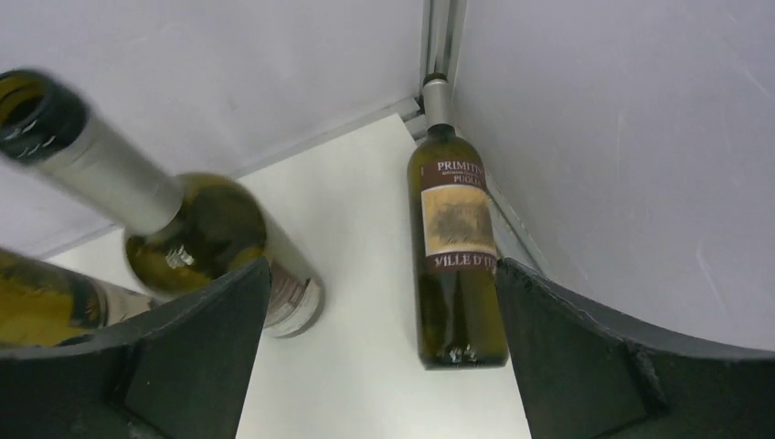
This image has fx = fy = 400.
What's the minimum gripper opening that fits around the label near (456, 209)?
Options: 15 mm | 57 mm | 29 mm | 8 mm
57 mm
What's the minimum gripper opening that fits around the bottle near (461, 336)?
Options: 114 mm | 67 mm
67 mm
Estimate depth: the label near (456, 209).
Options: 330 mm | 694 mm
330 mm
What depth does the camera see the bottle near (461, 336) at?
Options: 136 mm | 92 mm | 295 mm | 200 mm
295 mm
